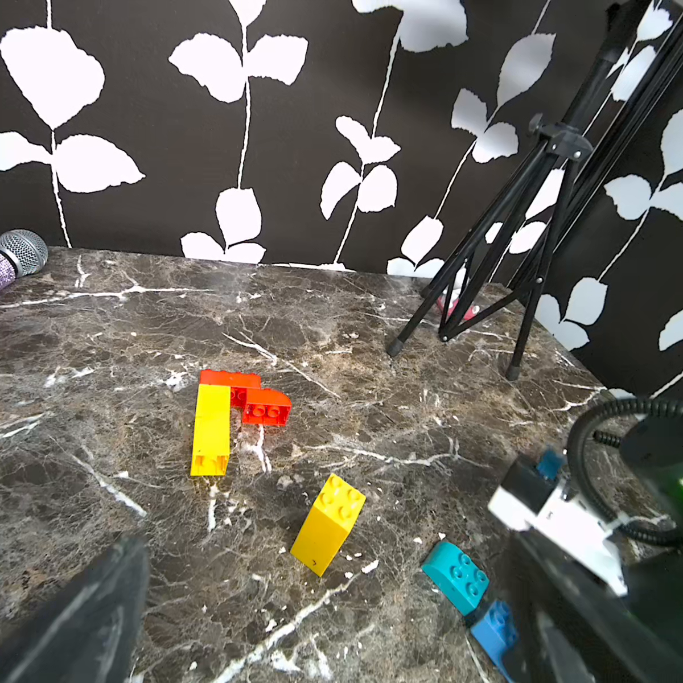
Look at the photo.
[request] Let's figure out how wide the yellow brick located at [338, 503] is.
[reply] around 32 millimetres
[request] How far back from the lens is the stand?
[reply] around 438 millimetres
